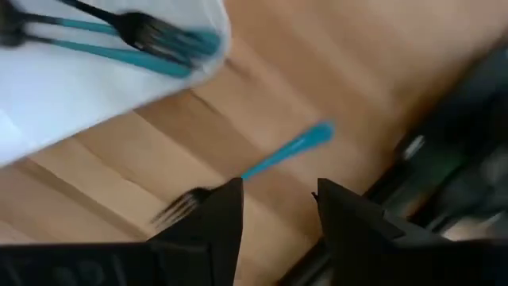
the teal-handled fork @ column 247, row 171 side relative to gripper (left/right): Left
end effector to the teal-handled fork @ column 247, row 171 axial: 11.6cm
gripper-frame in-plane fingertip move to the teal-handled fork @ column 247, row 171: 2.2cm to the left; 5.3cm down
